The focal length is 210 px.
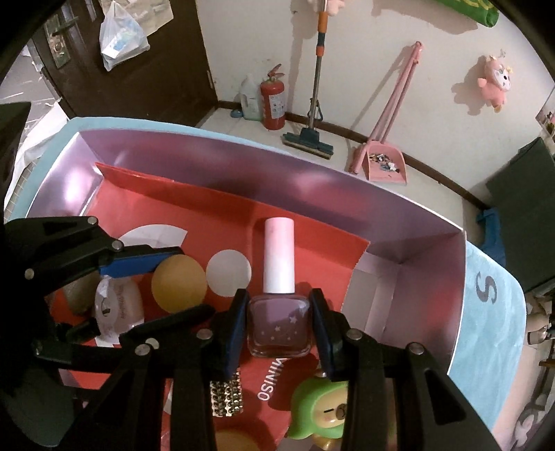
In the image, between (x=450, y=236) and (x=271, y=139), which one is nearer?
(x=450, y=236)

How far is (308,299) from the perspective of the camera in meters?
0.109

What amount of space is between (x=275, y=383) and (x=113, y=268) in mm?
120

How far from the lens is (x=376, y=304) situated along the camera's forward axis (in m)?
0.129

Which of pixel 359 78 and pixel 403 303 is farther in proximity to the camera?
pixel 359 78

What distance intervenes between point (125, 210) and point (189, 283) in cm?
10.9

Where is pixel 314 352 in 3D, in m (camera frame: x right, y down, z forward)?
(0.022, 0.068, 0.116)

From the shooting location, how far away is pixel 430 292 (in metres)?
0.087

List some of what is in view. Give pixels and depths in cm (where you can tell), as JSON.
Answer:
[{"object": "teal rug", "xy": [493, 330]}, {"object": "box", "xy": [312, 184], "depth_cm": 9.7}, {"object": "purple nail polish bottle", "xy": [278, 326], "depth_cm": 10.1}, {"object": "gold studded tube", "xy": [225, 397], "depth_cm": 9.1}]

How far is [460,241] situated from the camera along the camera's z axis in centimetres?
7.4

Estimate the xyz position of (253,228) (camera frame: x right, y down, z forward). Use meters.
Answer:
(-0.016, -0.008, 0.141)

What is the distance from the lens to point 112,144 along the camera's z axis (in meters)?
0.125

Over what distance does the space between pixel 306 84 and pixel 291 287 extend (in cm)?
114.4

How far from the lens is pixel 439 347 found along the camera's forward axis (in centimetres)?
6.4

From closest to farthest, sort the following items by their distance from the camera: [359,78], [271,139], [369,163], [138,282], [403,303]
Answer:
[403,303], [138,282], [359,78], [369,163], [271,139]

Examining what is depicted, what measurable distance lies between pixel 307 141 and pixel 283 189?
41.24 inches

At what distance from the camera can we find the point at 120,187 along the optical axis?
6.41 inches

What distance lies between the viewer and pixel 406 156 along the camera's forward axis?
1.005 m
